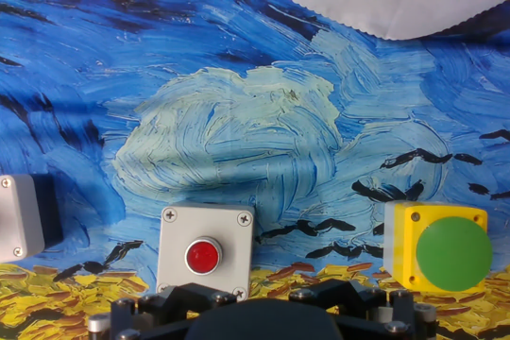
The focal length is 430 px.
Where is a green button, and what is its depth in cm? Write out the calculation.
Location: (454, 246)
Edges: (428, 227), (481, 279)
Size in pixels = √((481 - 428)² + (279 - 227)²) = 74 px
Real size ≈ 5.9 cm
Distance from the camera = focal length × real size / size in pixels = 430 × 5.9 / 74 = 34.3 cm
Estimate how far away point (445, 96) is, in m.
0.426
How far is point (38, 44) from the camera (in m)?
0.417
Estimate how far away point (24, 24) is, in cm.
41.6
